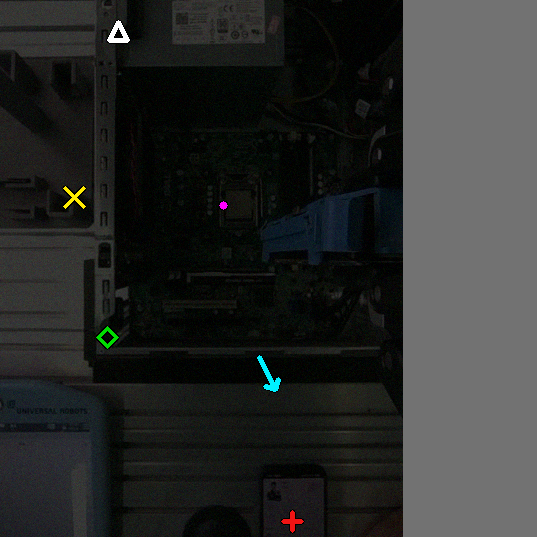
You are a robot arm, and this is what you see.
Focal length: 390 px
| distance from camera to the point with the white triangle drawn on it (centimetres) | 31 |
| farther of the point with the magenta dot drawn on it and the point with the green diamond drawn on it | point with the magenta dot drawn on it |
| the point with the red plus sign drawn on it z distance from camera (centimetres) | 47 |
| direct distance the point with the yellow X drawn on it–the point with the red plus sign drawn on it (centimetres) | 46 |
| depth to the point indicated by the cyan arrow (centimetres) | 48 |
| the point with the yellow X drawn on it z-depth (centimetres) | 43 |
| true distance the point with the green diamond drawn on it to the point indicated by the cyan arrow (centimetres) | 25 |
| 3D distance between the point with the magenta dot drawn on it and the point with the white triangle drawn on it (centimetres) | 21 |
